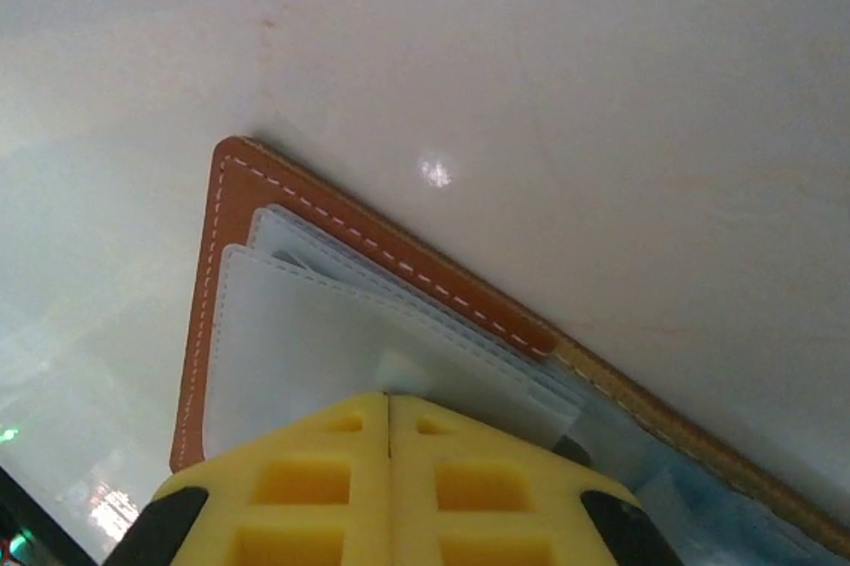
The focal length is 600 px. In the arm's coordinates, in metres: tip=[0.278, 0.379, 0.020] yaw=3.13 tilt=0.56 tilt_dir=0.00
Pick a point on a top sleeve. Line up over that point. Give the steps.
Top sleeve: at (313, 346)
Going straight down, the gripper lands at: (416, 394)
Error right in the image ≈ -0.017 m
Error up in the image ≈ 0.007 m
Image right, in the arm's axes = (cos(yaw), sin(yaw)) = (cos(3.13), sin(3.13)) = (-1.000, 0.012)
Image up, in the arm's axes = (-sin(yaw), cos(yaw)) = (-0.012, -1.000)
Move = error right × image right + error up × image up = -0.017 × (-1.000, 0.012) + 0.007 × (-0.012, -1.000) = (0.017, -0.007) m
Goal = tip + move = (0.278, 0.379) + (0.017, -0.007) = (0.295, 0.372) m
Length of the move = √(0.017² + (-0.007)²) = 0.018 m
Lined up to begin with (within 0.02 m)? 0.018 < 0.02, so yes
